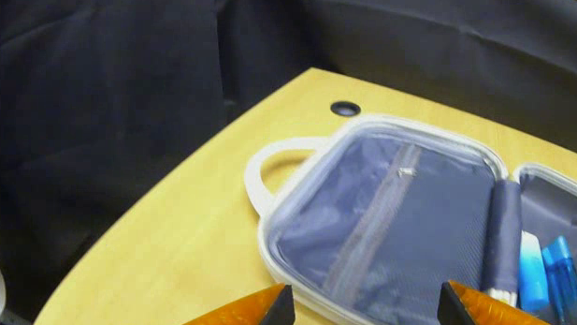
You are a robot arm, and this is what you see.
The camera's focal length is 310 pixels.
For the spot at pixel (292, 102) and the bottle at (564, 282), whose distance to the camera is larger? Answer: the spot at pixel (292, 102)
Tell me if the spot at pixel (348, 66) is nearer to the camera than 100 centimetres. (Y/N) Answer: Y
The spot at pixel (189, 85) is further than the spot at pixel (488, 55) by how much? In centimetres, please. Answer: about 23.2 centimetres
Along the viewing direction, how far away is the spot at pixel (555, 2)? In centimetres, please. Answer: about 28.1 centimetres
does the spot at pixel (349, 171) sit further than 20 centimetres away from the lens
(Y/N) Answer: Y
